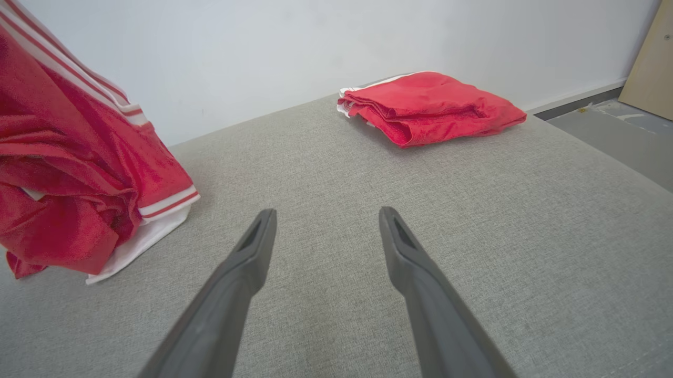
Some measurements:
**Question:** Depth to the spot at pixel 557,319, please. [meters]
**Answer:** It's about 0.150 m away.

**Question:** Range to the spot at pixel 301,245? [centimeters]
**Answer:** Maybe 21.4 cm.

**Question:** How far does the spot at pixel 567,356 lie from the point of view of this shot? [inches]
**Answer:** Close to 5.4 in.

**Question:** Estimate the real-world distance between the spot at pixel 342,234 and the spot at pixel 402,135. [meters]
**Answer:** Approximately 0.126 m.

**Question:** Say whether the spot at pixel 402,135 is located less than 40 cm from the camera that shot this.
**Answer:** yes

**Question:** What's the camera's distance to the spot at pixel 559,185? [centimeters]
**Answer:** Roughly 21.7 cm from the viewpoint.

